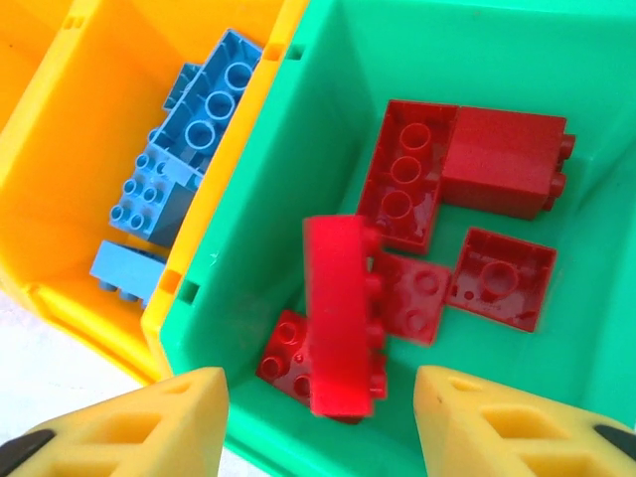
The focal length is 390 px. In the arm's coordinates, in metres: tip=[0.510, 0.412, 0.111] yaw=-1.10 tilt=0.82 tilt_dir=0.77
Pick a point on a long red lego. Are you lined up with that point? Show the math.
Long red lego: pixel (343, 313)
Spot straight below the gripper: (353, 381)
Gap right in the image ≈ -0.002 m
Gap up in the image ≈ 0.021 m
Image right, in the arm's axes = (cos(yaw), sin(yaw)) = (cos(-1.10), sin(-1.10)) = (0.454, -0.891)
Image up, in the arm's axes = (-sin(yaw), cos(yaw)) = (0.891, 0.454)
Move = gap right × image right + gap up × image up = -0.002 × (0.454, -0.891) + 0.021 × (0.891, 0.454) = (0.018, 0.011) m
New position = tip + move = (0.510, 0.412) + (0.018, 0.011) = (0.528, 0.423) m
Length of the move = √(0.018² + 0.011²) = 0.021 m
Lined up (within 0.02 m)? 0.021 ≥ 0.02, so no
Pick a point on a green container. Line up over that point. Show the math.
Green container: pixel (299, 130)
Spot straight below the gripper: (353, 381)
Gap right in the image ≈ -0.013 m
Gap up in the image ≈ 0.085 m
Image right, in the arm's axes = (cos(yaw), sin(yaw)) = (cos(-1.10), sin(-1.10)) = (0.454, -0.891)
Image up, in the arm's axes = (-sin(yaw), cos(yaw)) = (0.891, 0.454)
Move = gap right × image right + gap up × image up = -0.013 × (0.454, -0.891) + 0.085 × (0.891, 0.454) = (0.070, 0.050) m
New position = tip + move = (0.510, 0.412) + (0.070, 0.050) = (0.580, 0.462) m
Length of the move = √(0.070² + 0.050²) = 0.086 m
Lined up already (within 0.02 m)? 0.086 ≥ 0.02, so no
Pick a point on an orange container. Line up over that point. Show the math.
Orange container: pixel (90, 149)
Spot straight below the gripper: (353, 381)
Gap right in the image ≈ -0.135 m
Gap up in the image ≈ 0.112 m
Image right, in the arm's axes = (cos(yaw), sin(yaw)) = (cos(-1.10), sin(-1.10)) = (0.454, -0.891)
Image up, in the arm's axes = (-sin(yaw), cos(yaw)) = (0.891, 0.454)
Move = gap right × image right + gap up × image up = -0.135 × (0.454, -0.891) + 0.112 × (0.891, 0.454) = (0.039, 0.171) m
New position = tip + move = (0.510, 0.412) + (0.039, 0.171) = (0.549, 0.583) m
Length of the move = √(0.039² + 0.171²) = 0.175 m
Lined up already (within 0.02 m)? 0.175 ≥ 0.02, so no
